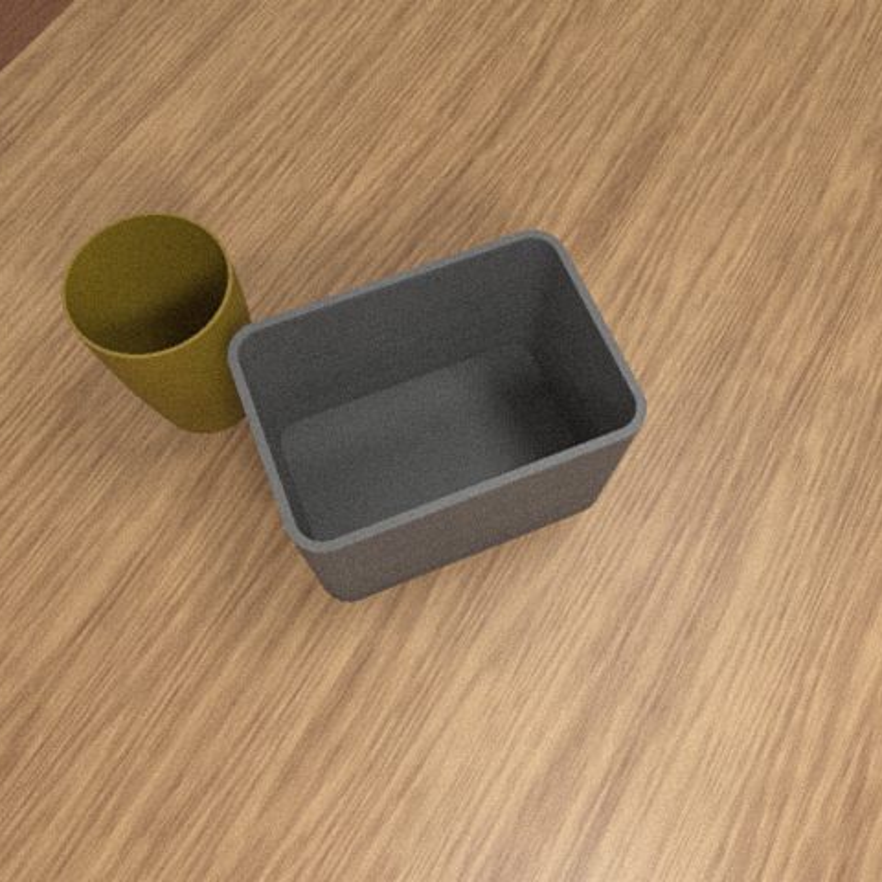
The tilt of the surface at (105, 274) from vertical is 2°.
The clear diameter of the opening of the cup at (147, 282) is 8 cm.
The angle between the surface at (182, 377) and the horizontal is 88°.
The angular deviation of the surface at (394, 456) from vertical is 90°.
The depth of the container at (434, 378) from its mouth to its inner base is 12 cm.
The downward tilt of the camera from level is 69°.
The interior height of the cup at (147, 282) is 12 cm.
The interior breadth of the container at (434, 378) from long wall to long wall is 11 cm.
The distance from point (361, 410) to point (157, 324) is 14 cm.
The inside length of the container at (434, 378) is 17 cm.
